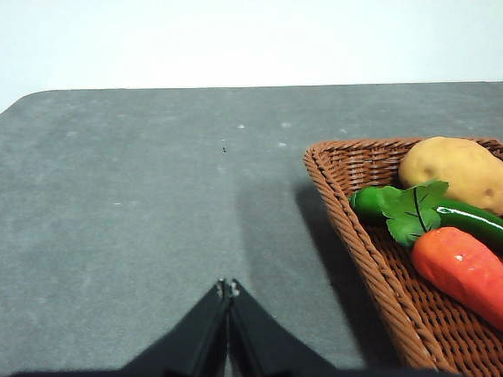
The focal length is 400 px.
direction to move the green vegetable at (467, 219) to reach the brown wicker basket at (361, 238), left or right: left
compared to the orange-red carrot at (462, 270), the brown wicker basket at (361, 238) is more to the left in this shot.
